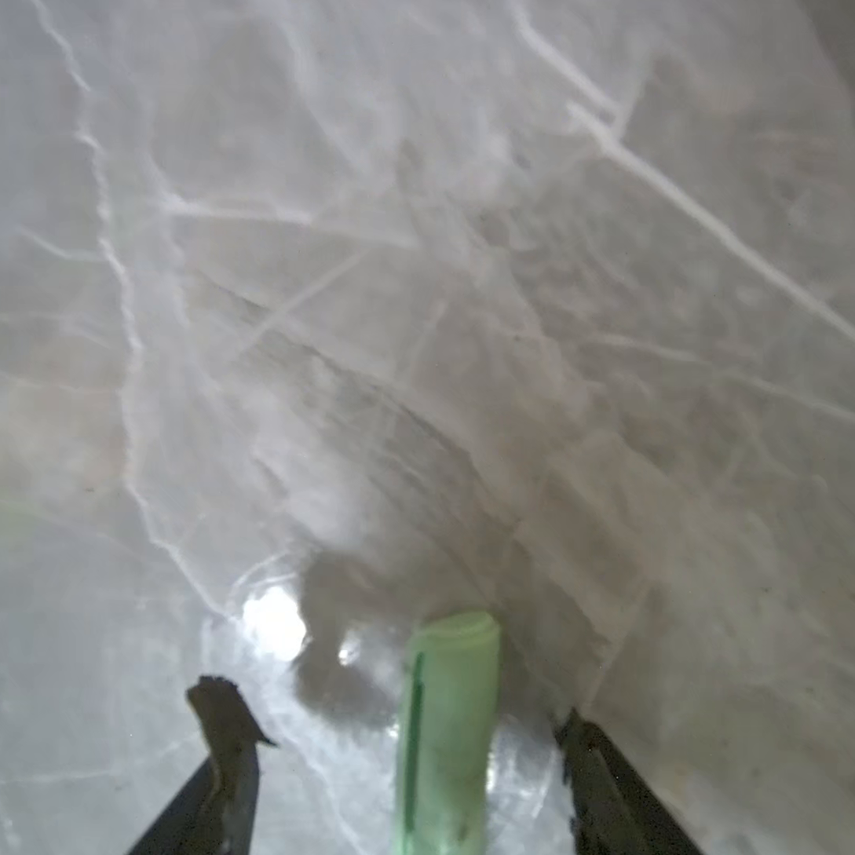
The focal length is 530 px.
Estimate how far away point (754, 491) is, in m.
0.086
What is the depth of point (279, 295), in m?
0.096
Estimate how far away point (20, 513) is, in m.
0.114
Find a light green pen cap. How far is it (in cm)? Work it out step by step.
Location: (454, 646)
Edge pixels: (398, 764), (486, 771)
Apparent size = √((486 - 398)² + (771 - 764)²) = 88 px
Actual size ≈ 1.6 cm
Depth = focal length · actual size / apparent size = 530 · 1.6 / 88 = 9.6 cm
